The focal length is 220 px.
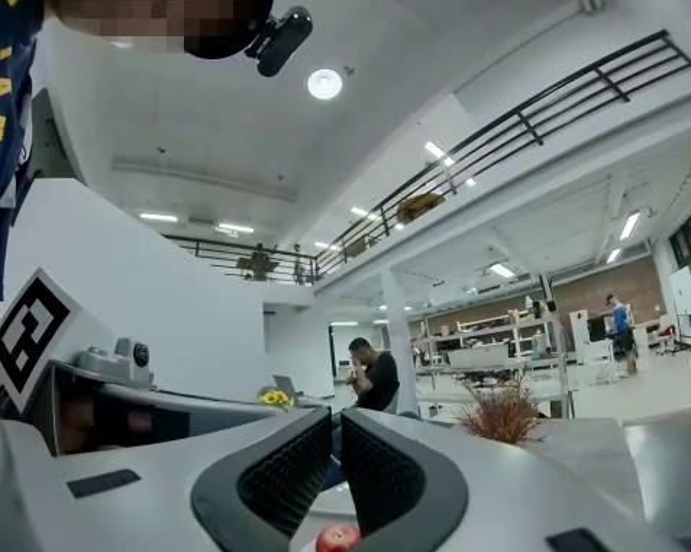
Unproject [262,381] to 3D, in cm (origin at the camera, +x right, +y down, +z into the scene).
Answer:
(-116.2, 146.9, 271.7)

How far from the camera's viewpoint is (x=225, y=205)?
19.258 ft

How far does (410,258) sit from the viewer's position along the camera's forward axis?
323.1cm

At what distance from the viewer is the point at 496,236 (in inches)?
120.68

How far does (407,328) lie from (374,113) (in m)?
4.04

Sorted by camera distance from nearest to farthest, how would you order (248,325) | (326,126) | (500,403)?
(500,403) → (248,325) → (326,126)

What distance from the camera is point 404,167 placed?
4.93m

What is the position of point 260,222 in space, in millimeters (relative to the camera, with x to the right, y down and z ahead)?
(-2744, -1782, 6780)

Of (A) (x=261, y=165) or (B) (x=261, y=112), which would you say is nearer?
(B) (x=261, y=112)

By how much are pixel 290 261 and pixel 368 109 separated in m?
3.76

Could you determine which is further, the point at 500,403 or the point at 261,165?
the point at 261,165

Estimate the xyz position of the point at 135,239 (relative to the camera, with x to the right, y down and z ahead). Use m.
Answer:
(-2.578, -0.533, 2.066)

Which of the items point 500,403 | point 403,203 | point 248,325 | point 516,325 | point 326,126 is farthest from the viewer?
point 326,126

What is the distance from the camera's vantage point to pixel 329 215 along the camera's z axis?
610.2 centimetres

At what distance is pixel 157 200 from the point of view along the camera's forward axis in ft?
16.48

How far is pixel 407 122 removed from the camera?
3458 mm

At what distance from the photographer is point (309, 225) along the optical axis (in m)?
6.05

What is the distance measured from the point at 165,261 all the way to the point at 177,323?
2.682ft

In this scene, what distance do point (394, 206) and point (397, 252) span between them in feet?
3.22

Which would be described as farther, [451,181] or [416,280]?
[416,280]

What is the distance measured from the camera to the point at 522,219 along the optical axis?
2704 millimetres

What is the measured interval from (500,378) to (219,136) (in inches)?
315.97

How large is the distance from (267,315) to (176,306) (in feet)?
9.62
